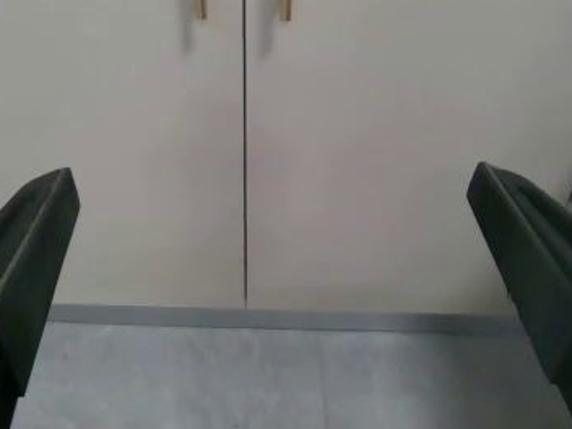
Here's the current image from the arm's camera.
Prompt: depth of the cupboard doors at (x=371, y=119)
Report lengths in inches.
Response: 24.9

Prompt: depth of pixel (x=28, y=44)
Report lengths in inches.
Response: 21.7

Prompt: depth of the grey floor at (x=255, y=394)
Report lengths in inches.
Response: 34.6

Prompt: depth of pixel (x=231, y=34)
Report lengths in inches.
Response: 21.9

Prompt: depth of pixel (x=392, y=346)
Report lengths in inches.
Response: 38.1

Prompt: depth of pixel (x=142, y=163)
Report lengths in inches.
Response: 26.0

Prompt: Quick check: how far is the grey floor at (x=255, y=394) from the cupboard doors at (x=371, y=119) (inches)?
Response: 19.8

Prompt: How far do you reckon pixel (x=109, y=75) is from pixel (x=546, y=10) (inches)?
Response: 18.3

